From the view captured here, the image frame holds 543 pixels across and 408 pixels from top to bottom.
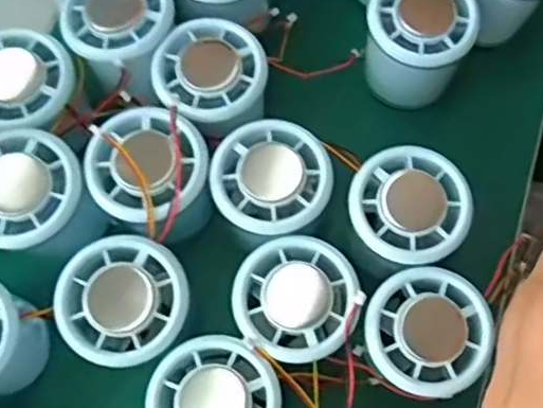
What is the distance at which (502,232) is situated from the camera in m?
0.41

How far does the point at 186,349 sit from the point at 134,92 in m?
0.14

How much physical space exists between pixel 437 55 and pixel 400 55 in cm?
1.9

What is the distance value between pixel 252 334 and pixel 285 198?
0.07 m

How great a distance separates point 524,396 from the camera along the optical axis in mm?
220

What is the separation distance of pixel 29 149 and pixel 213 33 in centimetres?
10.8

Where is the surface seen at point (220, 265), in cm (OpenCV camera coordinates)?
(-2.8, 3.5, 36.6)

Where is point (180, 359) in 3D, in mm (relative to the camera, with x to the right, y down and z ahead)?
(-40, 69, 288)

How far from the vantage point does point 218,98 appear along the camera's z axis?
329mm

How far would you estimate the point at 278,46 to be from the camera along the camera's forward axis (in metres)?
0.38

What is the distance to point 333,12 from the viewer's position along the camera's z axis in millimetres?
414

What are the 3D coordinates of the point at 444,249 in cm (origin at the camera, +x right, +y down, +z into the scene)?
(8.0, 2.1, 29.7)

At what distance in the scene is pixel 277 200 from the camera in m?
0.30

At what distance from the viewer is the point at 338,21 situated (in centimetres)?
41.6

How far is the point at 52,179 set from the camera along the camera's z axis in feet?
1.02

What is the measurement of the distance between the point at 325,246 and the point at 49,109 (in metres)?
0.15

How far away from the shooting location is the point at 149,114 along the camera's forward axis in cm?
32.1

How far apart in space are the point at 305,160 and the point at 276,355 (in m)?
0.10

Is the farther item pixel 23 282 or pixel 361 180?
pixel 23 282
